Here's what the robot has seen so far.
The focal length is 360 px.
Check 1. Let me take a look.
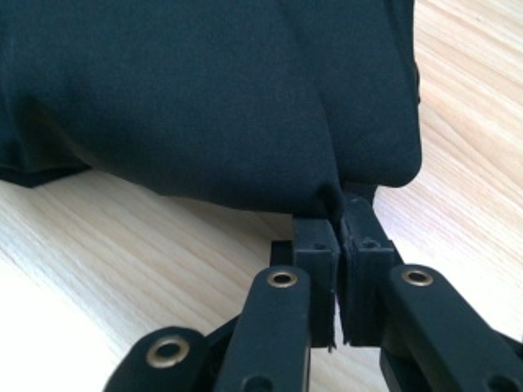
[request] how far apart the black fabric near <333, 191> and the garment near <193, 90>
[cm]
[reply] 5.2
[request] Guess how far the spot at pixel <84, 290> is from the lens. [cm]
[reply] 14.3
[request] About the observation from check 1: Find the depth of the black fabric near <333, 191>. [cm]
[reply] 9.2
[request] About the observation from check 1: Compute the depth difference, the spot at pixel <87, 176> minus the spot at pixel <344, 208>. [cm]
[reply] 7.2
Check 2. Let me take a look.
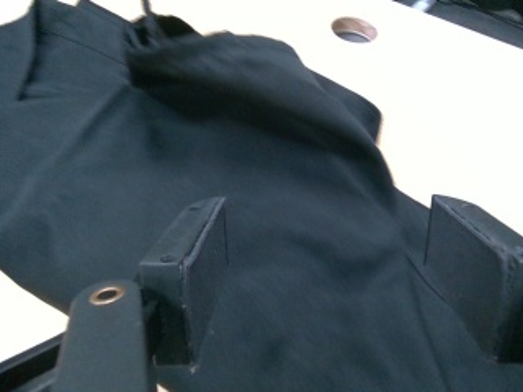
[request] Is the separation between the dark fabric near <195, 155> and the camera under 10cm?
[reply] No
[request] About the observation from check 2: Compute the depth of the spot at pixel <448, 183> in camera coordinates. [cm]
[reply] 23.6
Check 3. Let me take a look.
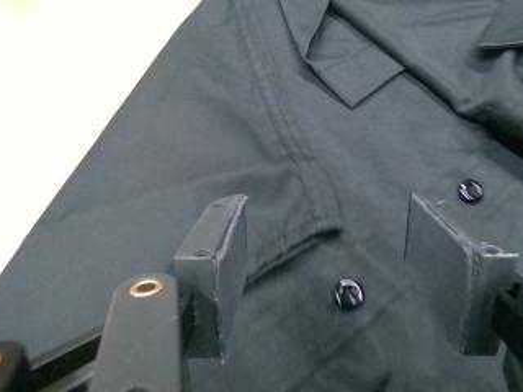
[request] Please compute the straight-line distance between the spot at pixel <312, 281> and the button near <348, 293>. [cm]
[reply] 1.5
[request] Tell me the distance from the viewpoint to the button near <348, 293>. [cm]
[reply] 13.5
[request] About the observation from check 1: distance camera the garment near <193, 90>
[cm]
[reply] 10.9
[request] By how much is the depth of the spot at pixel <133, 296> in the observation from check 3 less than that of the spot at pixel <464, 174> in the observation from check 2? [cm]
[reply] 17.6
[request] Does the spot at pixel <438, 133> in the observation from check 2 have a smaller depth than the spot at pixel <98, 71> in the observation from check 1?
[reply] No
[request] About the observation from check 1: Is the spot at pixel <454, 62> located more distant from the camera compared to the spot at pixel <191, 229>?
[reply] Yes
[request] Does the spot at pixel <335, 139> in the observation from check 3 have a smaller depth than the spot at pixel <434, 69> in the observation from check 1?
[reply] Yes
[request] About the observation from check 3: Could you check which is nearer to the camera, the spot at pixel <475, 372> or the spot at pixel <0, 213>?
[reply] spot at pixel <475, 372>
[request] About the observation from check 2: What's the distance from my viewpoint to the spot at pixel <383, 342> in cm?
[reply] 17.1
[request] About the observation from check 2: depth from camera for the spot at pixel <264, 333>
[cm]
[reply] 17.5
